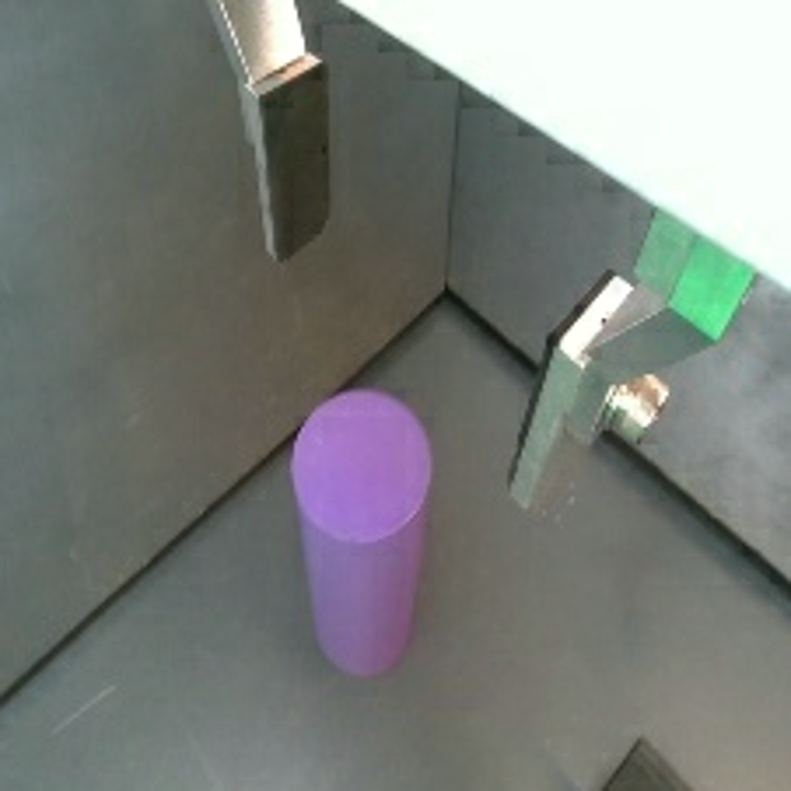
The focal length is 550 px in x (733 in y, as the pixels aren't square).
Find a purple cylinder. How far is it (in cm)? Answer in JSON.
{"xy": [362, 467], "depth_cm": 19.5}
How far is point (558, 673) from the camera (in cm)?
26.3
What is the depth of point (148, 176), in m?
0.27
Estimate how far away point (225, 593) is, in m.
0.28
